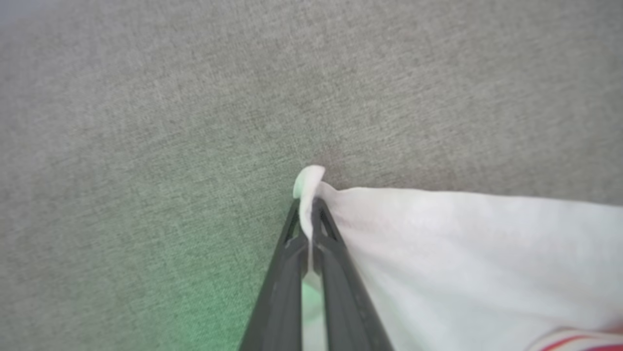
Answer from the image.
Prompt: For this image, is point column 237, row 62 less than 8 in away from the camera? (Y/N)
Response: Y.

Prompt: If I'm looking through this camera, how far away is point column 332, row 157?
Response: 3.9 in.

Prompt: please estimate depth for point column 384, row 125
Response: 3.9 in.

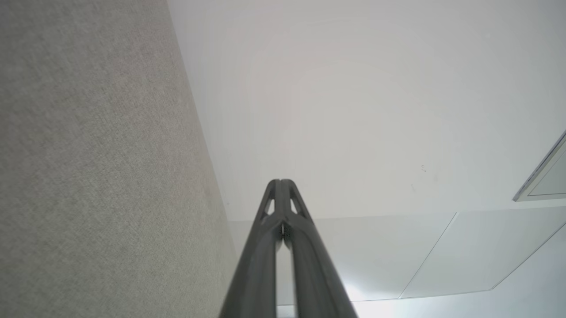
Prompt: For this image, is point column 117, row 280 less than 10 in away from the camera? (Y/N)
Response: Y.

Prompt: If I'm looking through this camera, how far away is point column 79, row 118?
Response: 6.0 in.

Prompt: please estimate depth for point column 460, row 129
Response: 16.7 in.

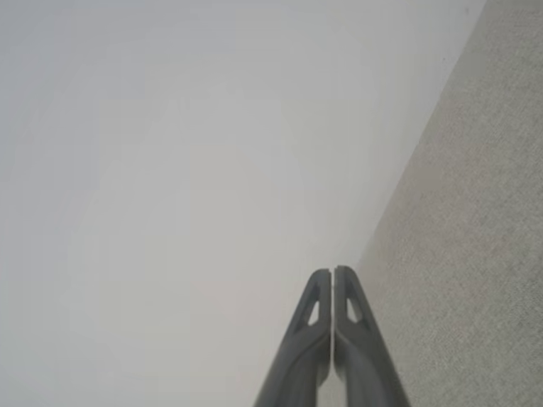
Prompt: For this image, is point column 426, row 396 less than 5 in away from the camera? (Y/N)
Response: N.

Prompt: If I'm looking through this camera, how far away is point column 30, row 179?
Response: 20.4 in.

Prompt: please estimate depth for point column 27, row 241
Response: 22.4 in.

